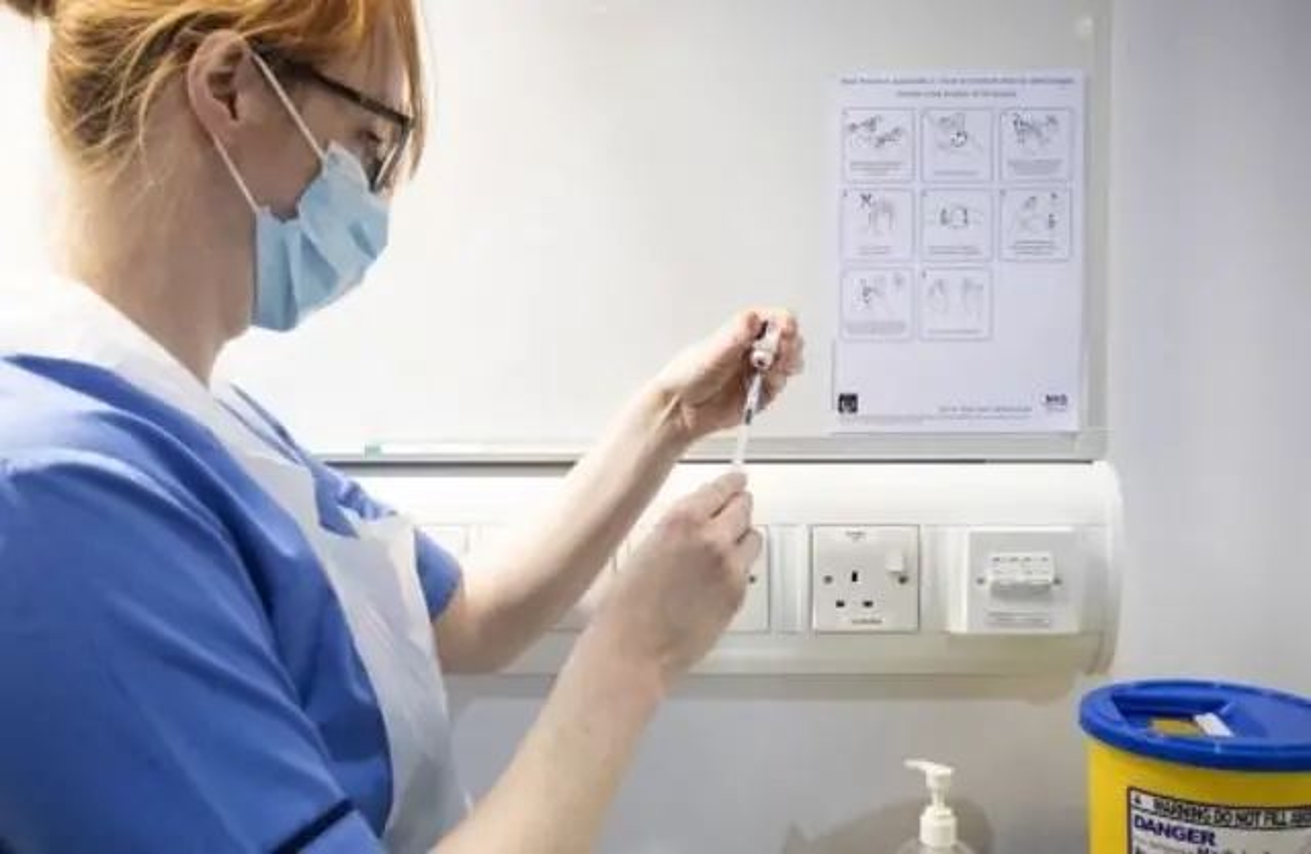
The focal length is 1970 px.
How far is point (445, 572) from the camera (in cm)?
149.9
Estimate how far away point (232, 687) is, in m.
1.090
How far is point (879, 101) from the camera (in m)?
1.600
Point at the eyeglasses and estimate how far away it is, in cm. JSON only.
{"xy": [365, 103], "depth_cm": 127.7}
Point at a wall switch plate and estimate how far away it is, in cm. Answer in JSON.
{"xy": [1017, 582], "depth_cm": 156.6}
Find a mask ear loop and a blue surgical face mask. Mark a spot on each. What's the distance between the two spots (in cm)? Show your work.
Mask ear loop: at (293, 117), depth ≈ 124.9 cm
Blue surgical face mask: at (314, 234), depth ≈ 129.0 cm
Gap across the image ≈ 7.0 cm
Depth gap = 129.0 - 124.9 = 4.1 cm
Straight-line distance = √(gap across the image² + depth gap²) = √(7.0² + 4.1²) = 8.1 cm
